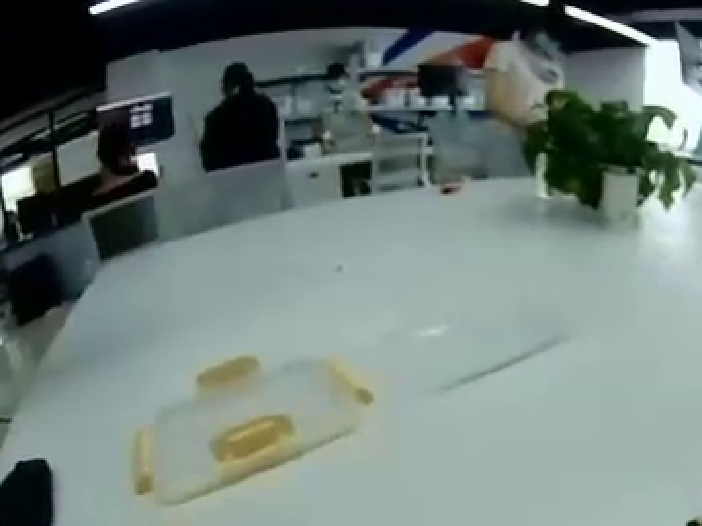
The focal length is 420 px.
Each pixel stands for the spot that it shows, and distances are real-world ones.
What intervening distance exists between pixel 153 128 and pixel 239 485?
316.7 centimetres

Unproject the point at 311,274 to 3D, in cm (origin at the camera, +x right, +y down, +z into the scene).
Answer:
(-6.1, 1.7, 65.0)

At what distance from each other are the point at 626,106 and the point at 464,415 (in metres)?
0.776

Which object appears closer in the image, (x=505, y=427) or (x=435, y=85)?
(x=505, y=427)

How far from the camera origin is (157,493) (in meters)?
0.252

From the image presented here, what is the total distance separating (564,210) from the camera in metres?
0.910

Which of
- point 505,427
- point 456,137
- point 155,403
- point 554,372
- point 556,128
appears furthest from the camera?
point 456,137

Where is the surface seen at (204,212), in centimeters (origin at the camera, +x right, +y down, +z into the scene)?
(-46.3, -17.0, 124.4)

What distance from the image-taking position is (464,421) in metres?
0.281

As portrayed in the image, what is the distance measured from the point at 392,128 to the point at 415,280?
4306 millimetres

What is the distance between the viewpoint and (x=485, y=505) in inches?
8.03

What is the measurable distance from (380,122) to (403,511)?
4789 mm

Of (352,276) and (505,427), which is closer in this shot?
(505,427)

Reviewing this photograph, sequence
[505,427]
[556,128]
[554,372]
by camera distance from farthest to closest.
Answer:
[556,128] > [554,372] > [505,427]

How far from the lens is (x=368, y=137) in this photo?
12.787 feet

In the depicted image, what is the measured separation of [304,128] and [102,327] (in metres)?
4.372

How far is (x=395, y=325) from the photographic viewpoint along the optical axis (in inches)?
17.46

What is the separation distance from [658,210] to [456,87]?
3.697 meters

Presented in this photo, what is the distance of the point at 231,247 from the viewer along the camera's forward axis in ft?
3.024

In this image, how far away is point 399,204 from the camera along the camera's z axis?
1.114m

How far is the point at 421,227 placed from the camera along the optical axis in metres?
0.839

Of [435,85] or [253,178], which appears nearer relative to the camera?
[253,178]

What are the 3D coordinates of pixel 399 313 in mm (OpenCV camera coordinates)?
(56, 58, 471)
